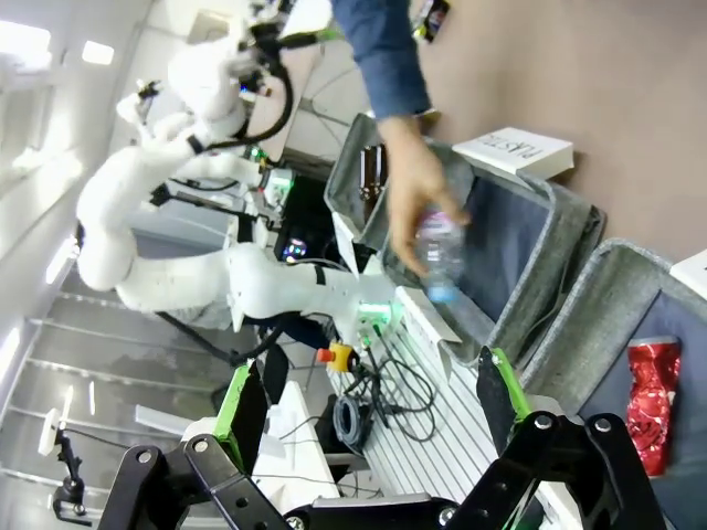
Q: Distance of point [612, 350] from the lens in inches? A rough figure will do.
A: 12 inches.
Q: What distance is point [563, 350] from the camera at in inches? A rough figure will do.
A: 13 inches.
Q: Depth check: is point [390, 377] in front of point [673, 382] from the camera's point of view?
A: No.
Q: Which has the lower depth value, point [265, 466] or point [365, 150]?
A: Point [365, 150].
Q: So how far is point [265, 466] from point [612, 350] in inches? A rough figure will do.
A: 35 inches.
Q: Tell me if point [429, 19] is beyond 60 inches from the camera.
A: No.
Q: Tell me how far it is between point [429, 19] and point [673, 382]. In inches, please. A rough figure will do.
A: 32 inches.
Q: Give an estimate of the distance between point [365, 150] and point [563, 350]. In inches, please. A rough figure will do.
A: 23 inches.
